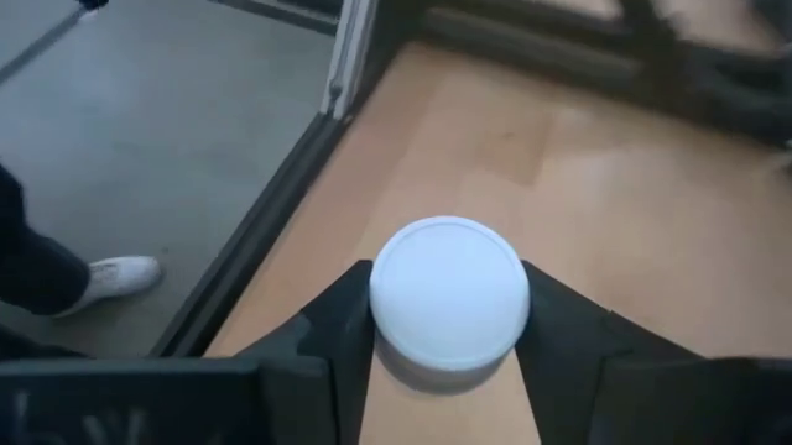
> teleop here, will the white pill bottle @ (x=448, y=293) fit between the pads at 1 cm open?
no
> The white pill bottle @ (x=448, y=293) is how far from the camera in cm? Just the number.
8.2
